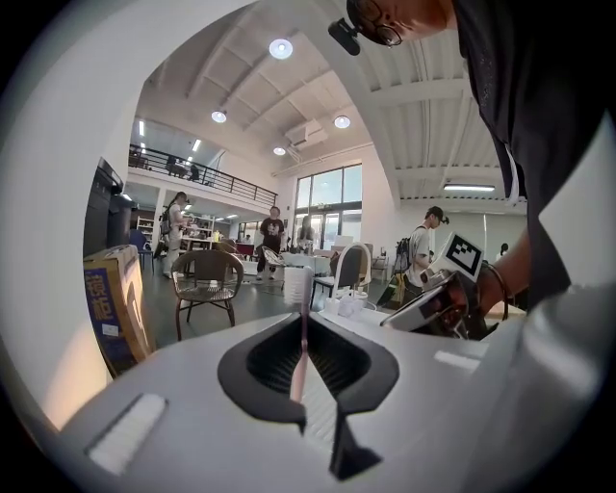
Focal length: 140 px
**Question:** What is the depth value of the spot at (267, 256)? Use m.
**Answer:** 2.3 metres

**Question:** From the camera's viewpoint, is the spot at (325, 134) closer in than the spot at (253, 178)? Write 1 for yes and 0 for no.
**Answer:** 1

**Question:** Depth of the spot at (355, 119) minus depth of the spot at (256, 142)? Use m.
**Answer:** -1.6 metres

